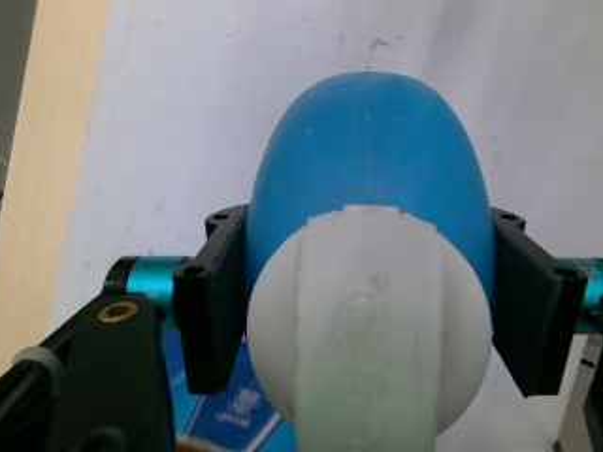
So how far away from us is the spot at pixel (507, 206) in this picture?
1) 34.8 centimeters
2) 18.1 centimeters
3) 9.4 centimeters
1
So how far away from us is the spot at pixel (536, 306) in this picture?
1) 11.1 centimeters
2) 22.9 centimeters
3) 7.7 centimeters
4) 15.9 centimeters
3
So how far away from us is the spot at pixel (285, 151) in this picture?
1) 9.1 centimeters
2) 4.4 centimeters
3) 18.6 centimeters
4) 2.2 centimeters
1
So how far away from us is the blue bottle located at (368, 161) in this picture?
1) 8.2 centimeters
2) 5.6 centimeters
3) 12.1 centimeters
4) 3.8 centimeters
1
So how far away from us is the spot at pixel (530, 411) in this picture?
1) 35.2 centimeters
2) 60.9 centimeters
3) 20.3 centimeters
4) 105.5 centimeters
1
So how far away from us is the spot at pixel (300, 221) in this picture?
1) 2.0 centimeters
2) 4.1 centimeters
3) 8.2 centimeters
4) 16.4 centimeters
3
